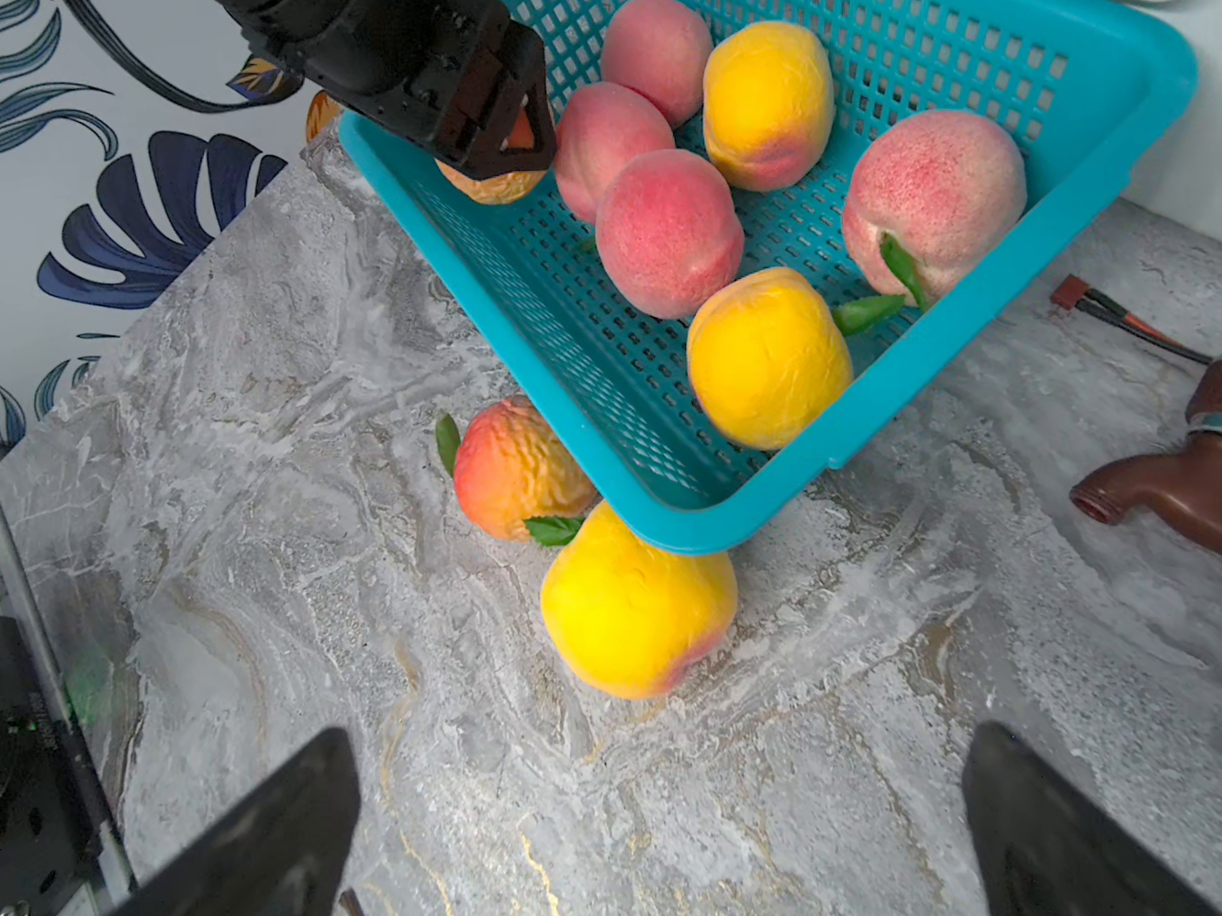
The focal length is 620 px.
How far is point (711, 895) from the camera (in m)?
0.25
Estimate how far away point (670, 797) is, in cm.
26.6
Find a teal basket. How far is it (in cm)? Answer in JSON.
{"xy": [942, 30], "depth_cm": 28.7}
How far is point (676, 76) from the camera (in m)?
0.38
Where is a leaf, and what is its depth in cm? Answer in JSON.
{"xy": [550, 531], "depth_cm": 27.3}
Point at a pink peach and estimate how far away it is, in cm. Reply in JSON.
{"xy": [667, 218], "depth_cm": 29.4}
